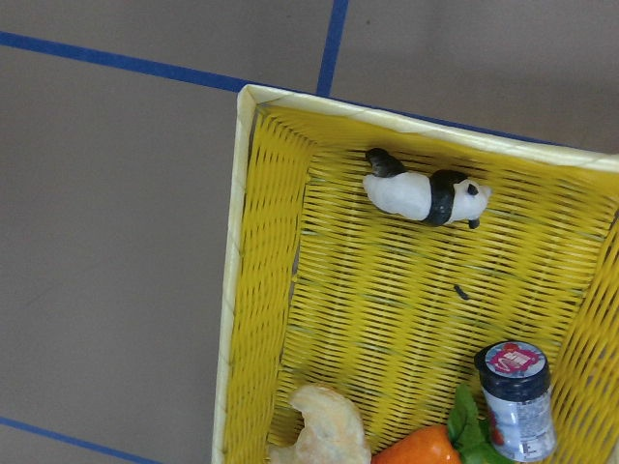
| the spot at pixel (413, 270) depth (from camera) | 34.6 cm |
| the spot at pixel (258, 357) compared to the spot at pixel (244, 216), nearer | The spot at pixel (244, 216) |
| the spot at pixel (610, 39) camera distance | 28.1 cm |
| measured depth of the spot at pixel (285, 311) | 36.9 cm |
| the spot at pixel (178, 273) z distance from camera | 38.5 cm |
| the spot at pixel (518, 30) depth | 28.7 cm |
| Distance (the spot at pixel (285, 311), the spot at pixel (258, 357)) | 4.2 cm |
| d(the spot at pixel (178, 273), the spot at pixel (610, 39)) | 35.8 cm |
